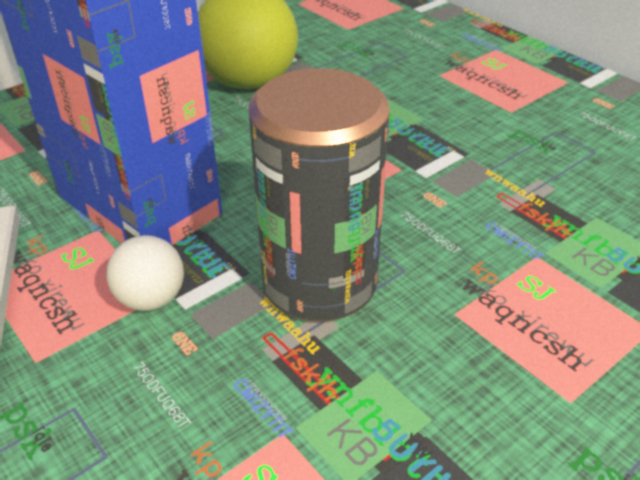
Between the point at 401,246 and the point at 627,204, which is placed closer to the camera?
the point at 401,246

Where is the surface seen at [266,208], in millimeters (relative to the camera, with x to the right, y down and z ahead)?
(-26, -15, 346)

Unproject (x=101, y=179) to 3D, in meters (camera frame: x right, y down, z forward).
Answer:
(-0.126, -0.035, 0.407)

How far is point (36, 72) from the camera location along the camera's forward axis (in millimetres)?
394

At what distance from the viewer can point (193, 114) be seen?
1.305 feet

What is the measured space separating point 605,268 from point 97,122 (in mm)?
300

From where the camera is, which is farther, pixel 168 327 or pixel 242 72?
pixel 242 72

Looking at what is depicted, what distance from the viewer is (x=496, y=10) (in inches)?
30.88

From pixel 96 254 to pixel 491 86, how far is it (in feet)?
1.125

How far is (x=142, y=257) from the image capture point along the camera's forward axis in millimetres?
369

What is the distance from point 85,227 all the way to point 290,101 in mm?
190

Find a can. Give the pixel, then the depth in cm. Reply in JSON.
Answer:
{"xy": [319, 190], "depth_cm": 32.3}

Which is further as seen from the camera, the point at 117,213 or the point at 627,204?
the point at 627,204

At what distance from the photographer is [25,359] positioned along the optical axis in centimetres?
36.8

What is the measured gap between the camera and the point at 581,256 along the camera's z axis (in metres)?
0.426

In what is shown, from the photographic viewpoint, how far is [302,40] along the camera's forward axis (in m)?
0.644

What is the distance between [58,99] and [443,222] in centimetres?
24.1

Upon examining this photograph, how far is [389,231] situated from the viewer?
17.47 inches
